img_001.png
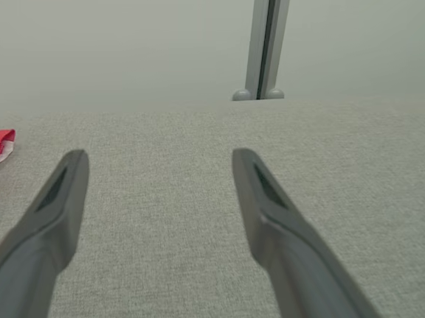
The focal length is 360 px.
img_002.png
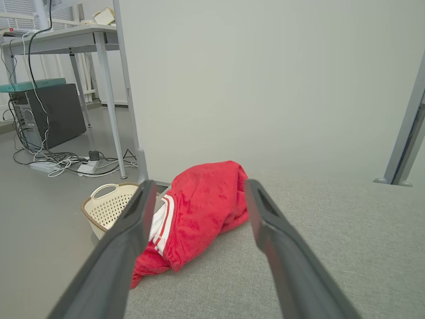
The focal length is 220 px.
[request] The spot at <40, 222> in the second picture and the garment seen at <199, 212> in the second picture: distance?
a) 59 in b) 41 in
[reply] b) 41 in
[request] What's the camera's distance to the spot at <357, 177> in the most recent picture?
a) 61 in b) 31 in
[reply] b) 31 in
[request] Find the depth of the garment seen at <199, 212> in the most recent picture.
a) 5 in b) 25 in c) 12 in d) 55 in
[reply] c) 12 in
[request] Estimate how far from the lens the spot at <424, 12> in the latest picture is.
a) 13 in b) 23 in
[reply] b) 23 in
